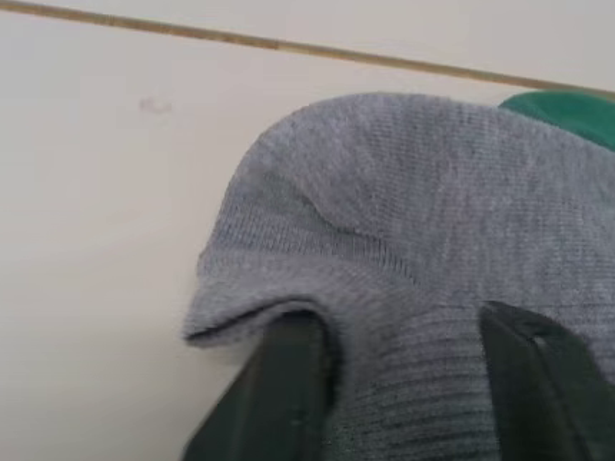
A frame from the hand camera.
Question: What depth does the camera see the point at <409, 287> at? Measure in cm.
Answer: 10.4 centimeters

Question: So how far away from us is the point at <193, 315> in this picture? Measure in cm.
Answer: 9.0 centimeters

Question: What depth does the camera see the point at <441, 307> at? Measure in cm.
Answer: 10.3 centimeters

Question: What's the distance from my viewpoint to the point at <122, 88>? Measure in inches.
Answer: 5.5 inches

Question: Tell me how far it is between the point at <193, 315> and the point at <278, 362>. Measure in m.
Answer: 0.023 meters

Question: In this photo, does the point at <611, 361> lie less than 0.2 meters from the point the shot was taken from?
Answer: yes

